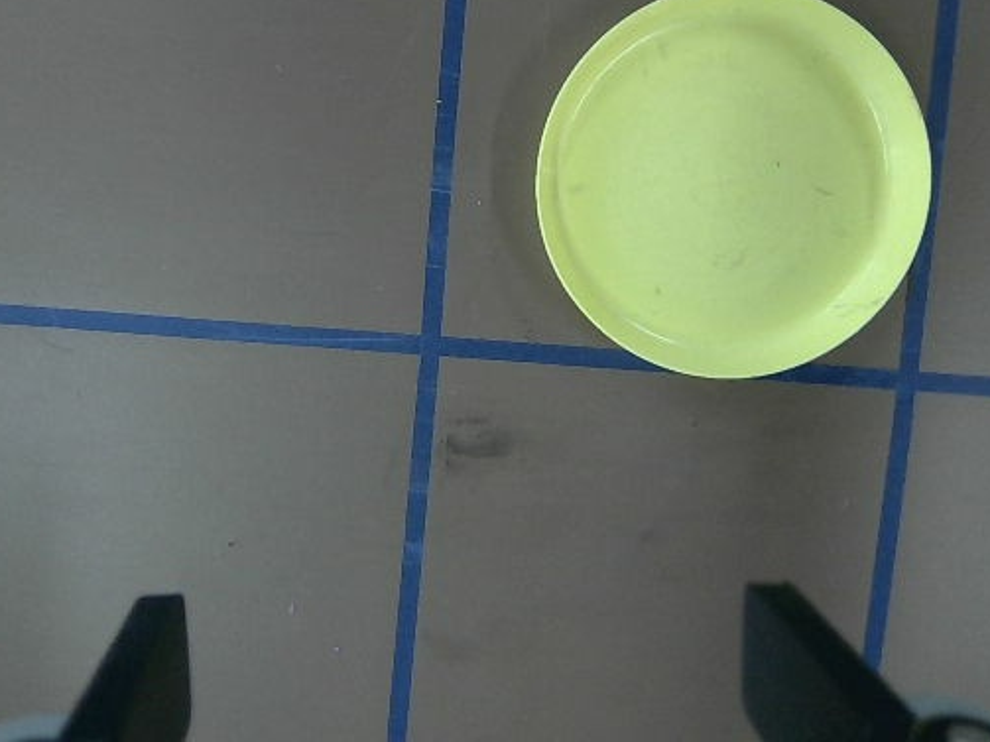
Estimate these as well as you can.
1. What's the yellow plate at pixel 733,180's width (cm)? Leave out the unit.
18.7
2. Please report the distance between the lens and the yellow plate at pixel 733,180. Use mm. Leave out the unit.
442
